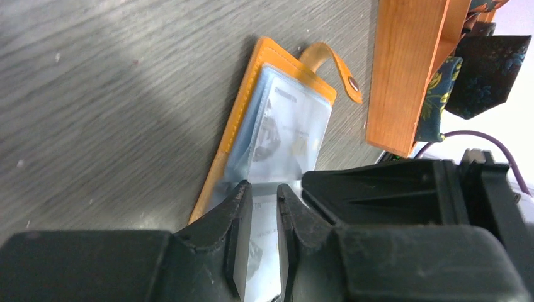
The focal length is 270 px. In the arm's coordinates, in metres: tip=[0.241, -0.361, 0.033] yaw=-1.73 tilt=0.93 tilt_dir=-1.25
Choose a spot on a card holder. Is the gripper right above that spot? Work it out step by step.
Card holder: pixel (271, 56)
Going straight down, the gripper lands at: (258, 183)
Offset right in the image ≈ 0.015 m
Offset up in the image ≈ 0.065 m
Image right, in the arm's axes = (cos(yaw), sin(yaw)) = (cos(-1.73), sin(-1.73)) = (-0.159, -0.987)
Image up, in the arm's axes = (-sin(yaw), cos(yaw)) = (0.987, -0.159)
Move = offset right * image right + offset up * image up = 0.015 * (-0.159, -0.987) + 0.065 * (0.987, -0.159) = (0.062, -0.025) m
New position = tip + move = (0.241, -0.361) + (0.062, -0.025) = (0.303, -0.386) m
Length of the move = sqrt(0.062^2 + (-0.025)^2) = 0.067 m
Lined up (within 0.02 m)? 0.067 >= 0.02, so no
